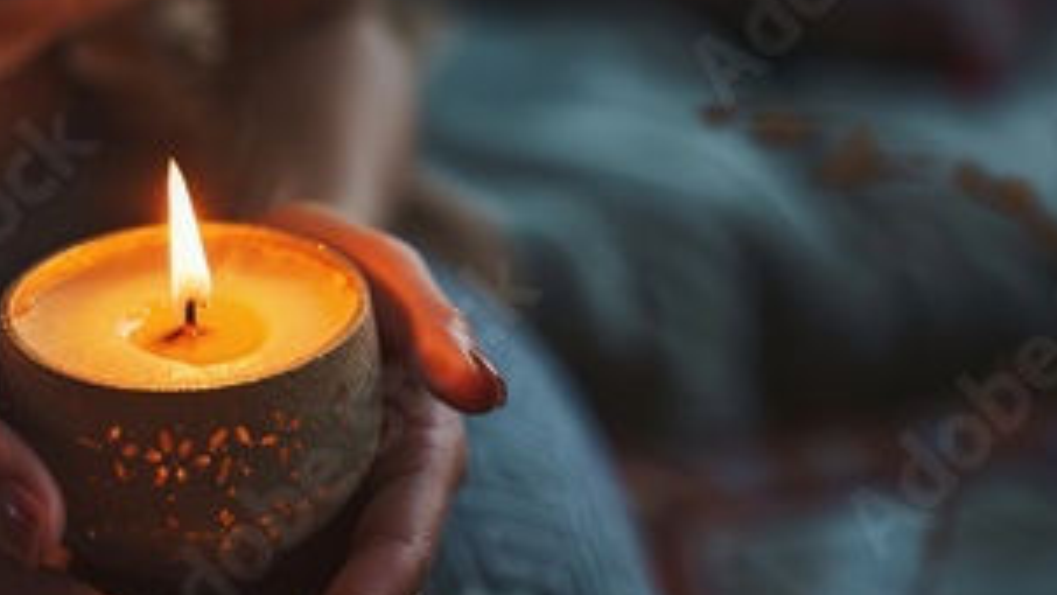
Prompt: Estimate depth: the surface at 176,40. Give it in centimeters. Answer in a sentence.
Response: The camera sees the surface at 176,40 at a depth of 106.9 centimeters.

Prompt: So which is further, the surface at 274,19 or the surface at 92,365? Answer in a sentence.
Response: As for the surface at 274,19 and the surface at 92,365, the farther away is the surface at 274,19.

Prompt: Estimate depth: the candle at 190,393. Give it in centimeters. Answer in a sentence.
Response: Seen from the camera, the candle at 190,393 lies at a depth of 74.6 centimeters.

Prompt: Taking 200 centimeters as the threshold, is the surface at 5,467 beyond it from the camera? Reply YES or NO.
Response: NO.

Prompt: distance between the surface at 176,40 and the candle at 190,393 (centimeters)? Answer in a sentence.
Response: Going straight from the surface at 176,40 to the candle at 190,393 covers 34.3 centimeters.

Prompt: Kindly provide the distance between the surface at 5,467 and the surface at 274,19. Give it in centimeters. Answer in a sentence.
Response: A straight line from the surface at 5,467 to the surface at 274,19 would be 39.0 centimeters long.

